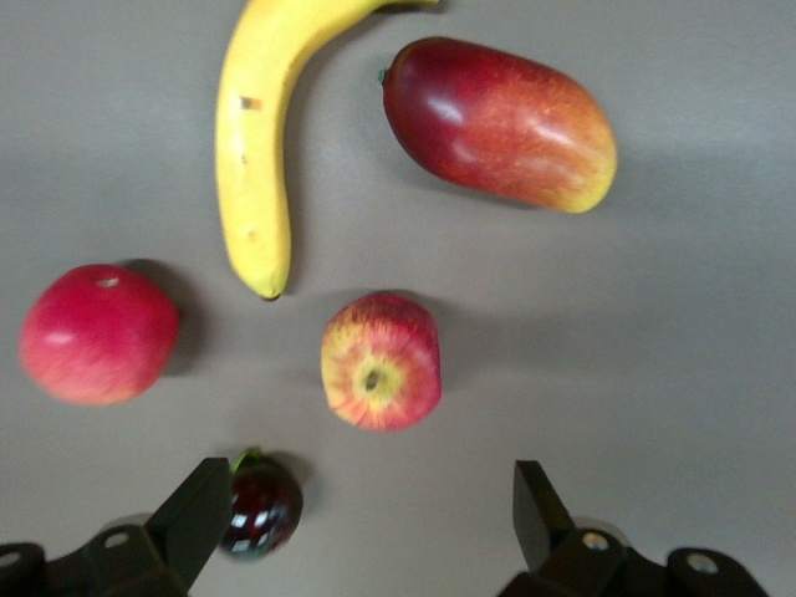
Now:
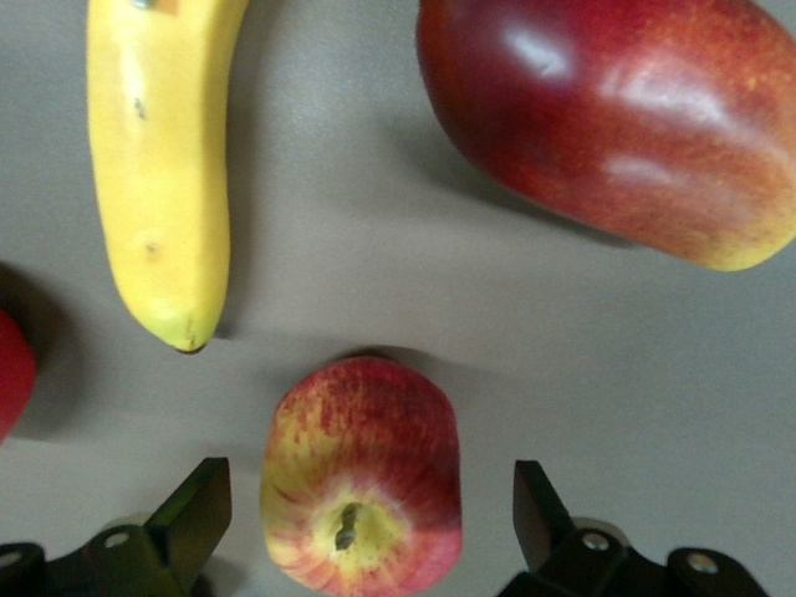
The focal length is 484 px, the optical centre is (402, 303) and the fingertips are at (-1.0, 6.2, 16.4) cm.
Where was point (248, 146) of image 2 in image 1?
[296, 173]
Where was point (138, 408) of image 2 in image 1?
[239, 347]
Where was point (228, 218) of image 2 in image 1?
[289, 217]
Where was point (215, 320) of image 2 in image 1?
[286, 277]
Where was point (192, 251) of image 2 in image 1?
[272, 234]
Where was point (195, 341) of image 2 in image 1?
[275, 290]
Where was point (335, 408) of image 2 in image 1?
[359, 313]
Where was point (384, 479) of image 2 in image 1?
[389, 345]
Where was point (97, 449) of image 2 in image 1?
[213, 380]
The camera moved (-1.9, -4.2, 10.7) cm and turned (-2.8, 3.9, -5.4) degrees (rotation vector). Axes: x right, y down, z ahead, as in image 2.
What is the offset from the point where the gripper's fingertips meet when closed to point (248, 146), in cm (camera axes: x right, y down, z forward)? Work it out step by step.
In image 1: (296, 173)
Lens distortion: small, but the parallax is too slight for a reliable depth
Depth by eye ≈ 16.6 cm
Right of the camera = (x − centre x) × depth ÷ focal length = (248 − 402) × 16.6 ÷ 484 = -5.3 cm
Down from the camera = (y − centre y) × depth ÷ focal length = (146 − 303) × 16.6 ÷ 484 = -5.4 cm
From the fingertips = (right, down, depth) − fingertips = (-5.3, -5.4, 16.6) − (-1.0, 6.2, 16.4) = (-4.3, -11.6, 0.2) cm
Is that point where the fingertips would close? no
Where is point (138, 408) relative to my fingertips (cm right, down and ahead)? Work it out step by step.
In image 1: (239, 347)
Lens distortion: small
Corrected for the turn = (239, 347) rotated by (2.8, -3.9, 5.4) degrees = (199, 307)
Parallax in y = 307 − 408 = -101 px
Pixels from centre = 307 − 303 = 4 px
Depth = (focal length × move down − pixels from centre × move ahead) ÷ parallax = (484 × (-4.2) − 4 × 10.7) ÷ (-101) = (-2032.8 − 42.8) ÷ (-101) = -2075.6 ÷ (-101) = 20.6 cm
Right of the camera = (x − centre x) × depth ÷ focal length = (138 − 402) × 20.6 ÷ 484 = -11.2 cm
Down from the camera = (y − centre y) × depth ÷ focal length = (408 − 303) × 20.6 ÷ 484 = 4.5 cm
From the fingertips = (right, down, depth) − fingertips = (-11.2, 4.5, 20.6) − (-1.0, 6.2, 16.4) = (-10.2, -1.7, 4.2) cm
Is that point where the fingertips would close? no
